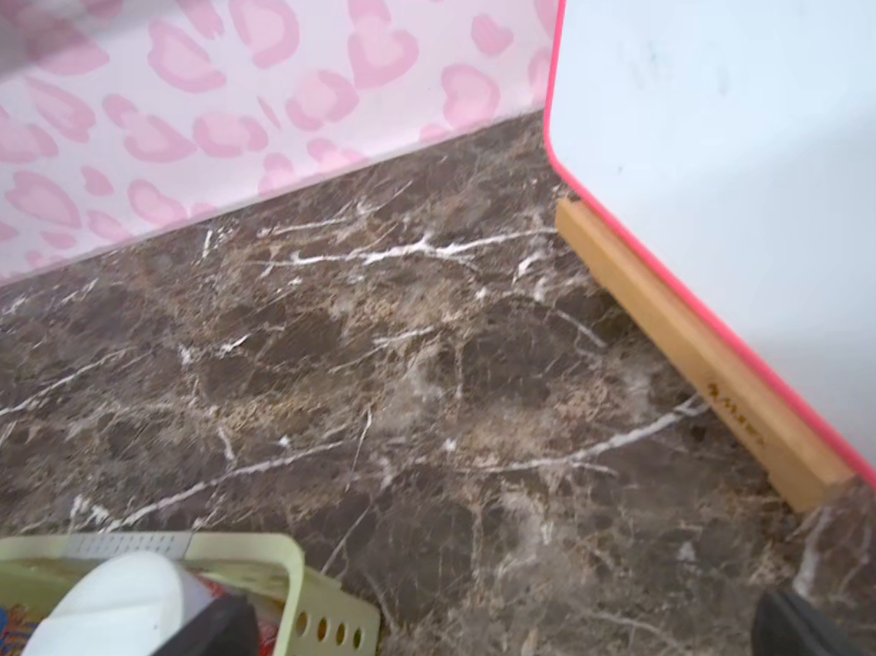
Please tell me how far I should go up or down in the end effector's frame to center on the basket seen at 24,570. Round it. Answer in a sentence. Move 0.14 metres down.
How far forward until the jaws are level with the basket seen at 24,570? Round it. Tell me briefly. 0.13 metres or so.
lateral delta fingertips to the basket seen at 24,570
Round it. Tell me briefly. Approximately 0.25 metres left.
